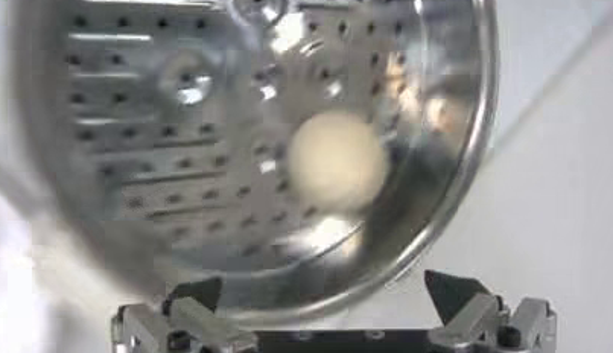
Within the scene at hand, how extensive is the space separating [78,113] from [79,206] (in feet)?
0.185

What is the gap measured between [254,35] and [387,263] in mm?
178

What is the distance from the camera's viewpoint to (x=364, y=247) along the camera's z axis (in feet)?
1.183

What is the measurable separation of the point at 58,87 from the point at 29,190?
0.180m

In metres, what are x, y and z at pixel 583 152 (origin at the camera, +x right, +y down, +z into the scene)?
(0.361, -0.031, 0.652)

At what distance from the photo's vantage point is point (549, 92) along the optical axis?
0.665m

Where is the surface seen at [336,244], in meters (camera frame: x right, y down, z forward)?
(0.023, 0.051, 0.378)

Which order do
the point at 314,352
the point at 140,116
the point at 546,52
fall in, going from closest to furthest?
the point at 314,352 < the point at 140,116 < the point at 546,52

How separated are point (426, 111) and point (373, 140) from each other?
6.8 cm

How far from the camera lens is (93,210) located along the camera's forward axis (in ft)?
1.025

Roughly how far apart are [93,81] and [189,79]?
5.8cm

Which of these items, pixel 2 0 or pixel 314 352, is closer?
pixel 314 352

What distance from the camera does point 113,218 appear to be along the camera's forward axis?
1.068ft

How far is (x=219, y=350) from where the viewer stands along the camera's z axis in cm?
15.1

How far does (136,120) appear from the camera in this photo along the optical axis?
31.8 centimetres

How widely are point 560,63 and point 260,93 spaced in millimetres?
499

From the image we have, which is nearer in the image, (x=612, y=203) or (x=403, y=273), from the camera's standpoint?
(x=403, y=273)

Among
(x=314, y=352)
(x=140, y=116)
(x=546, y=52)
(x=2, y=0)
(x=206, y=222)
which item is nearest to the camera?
(x=314, y=352)

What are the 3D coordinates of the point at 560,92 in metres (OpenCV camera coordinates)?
(0.333, -0.111, 0.655)

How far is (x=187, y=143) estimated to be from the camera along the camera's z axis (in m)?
0.334

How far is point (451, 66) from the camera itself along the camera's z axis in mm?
371

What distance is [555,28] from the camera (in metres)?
0.653

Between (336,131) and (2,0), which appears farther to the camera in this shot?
(2,0)
